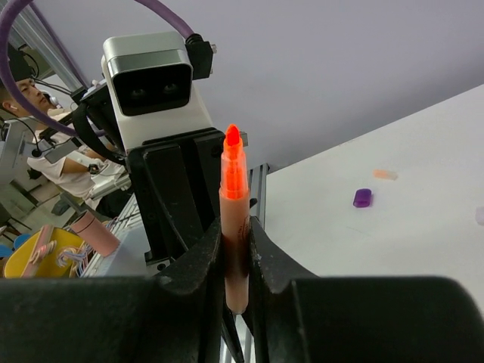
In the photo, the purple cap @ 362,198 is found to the right of the gripper.
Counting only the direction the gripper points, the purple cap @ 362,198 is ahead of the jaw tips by 21.5 cm.
